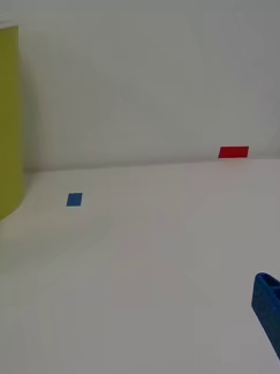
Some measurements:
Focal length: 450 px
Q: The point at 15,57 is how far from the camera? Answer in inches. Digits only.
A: 20.0
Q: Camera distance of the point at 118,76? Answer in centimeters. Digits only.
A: 63.9
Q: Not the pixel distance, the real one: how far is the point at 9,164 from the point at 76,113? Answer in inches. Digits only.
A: 6.1
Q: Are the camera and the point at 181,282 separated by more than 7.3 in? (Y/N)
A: Y
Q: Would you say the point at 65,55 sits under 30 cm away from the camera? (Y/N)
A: N
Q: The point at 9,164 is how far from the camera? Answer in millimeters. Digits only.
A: 542
